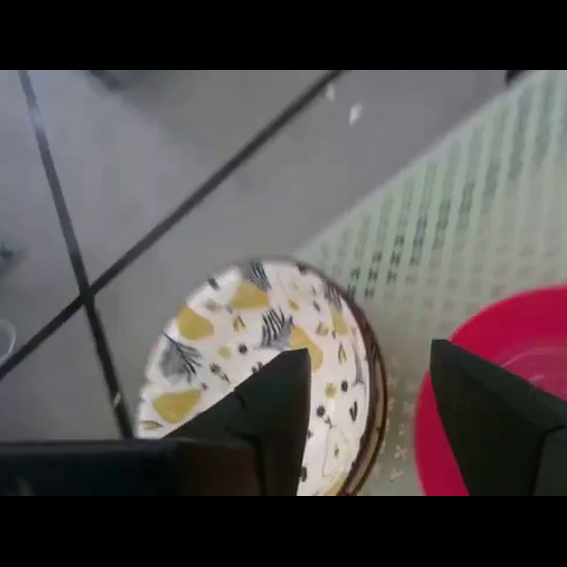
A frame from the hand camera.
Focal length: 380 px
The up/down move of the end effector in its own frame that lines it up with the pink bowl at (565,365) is 3.7 centimeters down.
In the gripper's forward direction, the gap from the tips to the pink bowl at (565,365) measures 5.4 centimeters.
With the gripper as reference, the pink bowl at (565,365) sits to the right.
